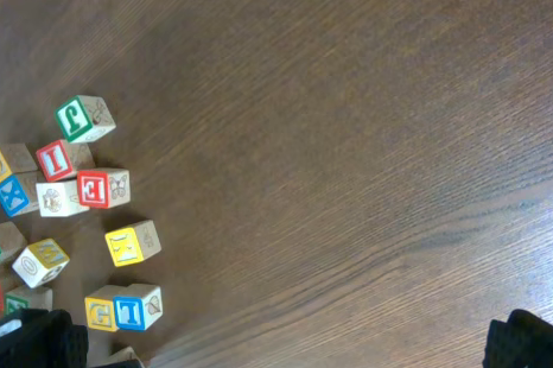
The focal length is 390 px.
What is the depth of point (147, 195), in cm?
34.7
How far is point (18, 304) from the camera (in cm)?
37.2
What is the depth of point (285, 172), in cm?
31.0
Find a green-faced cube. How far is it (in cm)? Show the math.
Pixel: (83, 116)
Edges: (62, 129), (107, 108)
Apparent size = √((107 - 62)² + (129 - 108)²) = 50 px
Actual size ≈ 4.1 cm
Depth = focal length · actual size / apparent size = 390 · 4.1 / 50 = 32.0 cm
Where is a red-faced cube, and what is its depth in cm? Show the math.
Pixel: (101, 182)
Edges: (103, 169), (103, 208)
Apparent size = 208 - 169 = 39 px
Actual size ≈ 3.3 cm
Depth = focal length · actual size / apparent size = 390 · 3.3 / 39 = 33.0 cm
